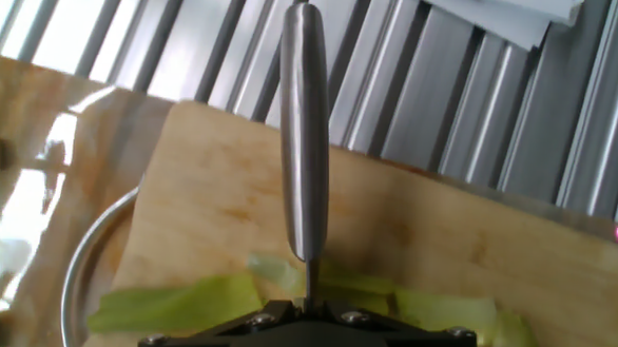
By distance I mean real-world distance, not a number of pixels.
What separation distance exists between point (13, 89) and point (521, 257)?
13.26 inches

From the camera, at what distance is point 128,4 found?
322mm

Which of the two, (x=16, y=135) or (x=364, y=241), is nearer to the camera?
(x=364, y=241)

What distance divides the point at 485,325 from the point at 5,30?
0.357 meters

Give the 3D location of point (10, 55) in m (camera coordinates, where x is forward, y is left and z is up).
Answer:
(0.318, 0.197, 0.078)

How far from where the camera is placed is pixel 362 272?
0.281 metres

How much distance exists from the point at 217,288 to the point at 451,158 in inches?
6.59

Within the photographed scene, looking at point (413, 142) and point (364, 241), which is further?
point (413, 142)

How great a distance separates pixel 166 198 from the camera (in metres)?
0.287

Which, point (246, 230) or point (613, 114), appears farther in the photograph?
point (613, 114)

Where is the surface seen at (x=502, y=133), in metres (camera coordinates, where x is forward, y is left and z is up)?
(0.311, -0.127, 0.026)

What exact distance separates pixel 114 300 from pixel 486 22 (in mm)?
290

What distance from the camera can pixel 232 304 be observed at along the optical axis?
27.1 centimetres

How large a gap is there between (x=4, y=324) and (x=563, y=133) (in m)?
0.374

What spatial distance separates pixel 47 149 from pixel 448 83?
0.264 m

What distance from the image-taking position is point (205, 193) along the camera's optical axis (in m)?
0.287

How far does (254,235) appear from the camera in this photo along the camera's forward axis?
284 millimetres

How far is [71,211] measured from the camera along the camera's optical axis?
0.305 meters

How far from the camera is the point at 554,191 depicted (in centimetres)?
30.7

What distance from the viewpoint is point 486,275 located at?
28.0 centimetres

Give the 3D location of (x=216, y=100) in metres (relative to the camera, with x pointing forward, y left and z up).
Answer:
(0.315, 0.061, 0.048)
